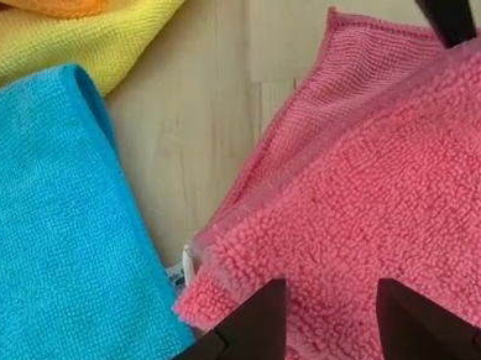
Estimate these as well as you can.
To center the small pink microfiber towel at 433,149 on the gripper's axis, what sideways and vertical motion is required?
Right: 34 mm, then up: 31 mm.
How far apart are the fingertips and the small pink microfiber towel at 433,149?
63 mm.
